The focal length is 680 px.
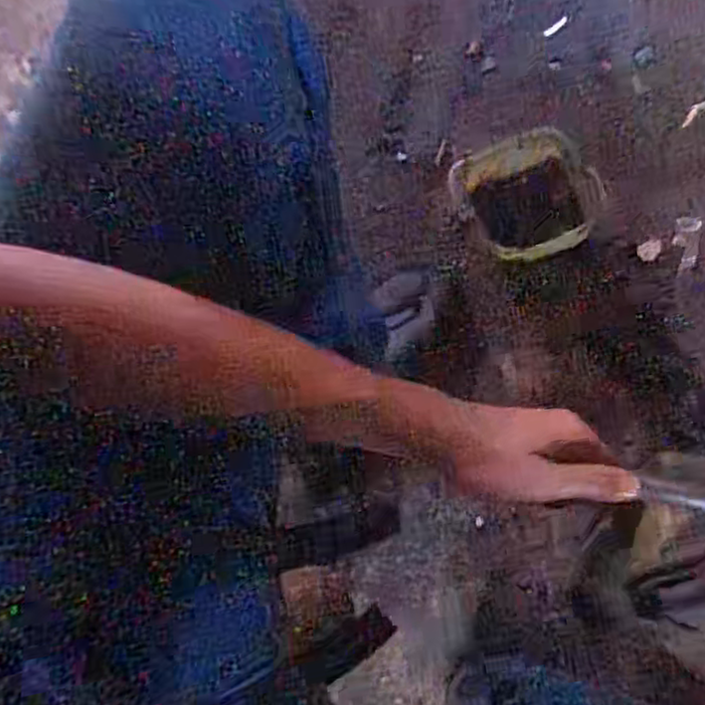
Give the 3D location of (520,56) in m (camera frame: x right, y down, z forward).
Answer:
(0.239, -0.411, 0.915)

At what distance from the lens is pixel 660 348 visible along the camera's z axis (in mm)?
735

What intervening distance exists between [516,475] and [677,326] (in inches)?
18.01

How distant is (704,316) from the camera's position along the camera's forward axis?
0.72 metres

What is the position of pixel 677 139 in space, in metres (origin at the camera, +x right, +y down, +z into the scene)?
(0.411, -0.268, 0.795)

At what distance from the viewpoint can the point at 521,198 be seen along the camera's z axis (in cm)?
79.3

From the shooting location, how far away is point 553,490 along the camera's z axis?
37.5 cm

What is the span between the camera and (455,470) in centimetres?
38.2

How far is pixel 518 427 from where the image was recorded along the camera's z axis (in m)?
0.40

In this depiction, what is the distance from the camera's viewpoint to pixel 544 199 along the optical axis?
78.3 cm

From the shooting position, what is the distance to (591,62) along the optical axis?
0.87m

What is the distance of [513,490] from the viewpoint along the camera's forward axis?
1.244 ft

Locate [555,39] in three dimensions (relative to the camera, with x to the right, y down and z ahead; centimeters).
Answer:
(27.9, -42.3, 88.2)
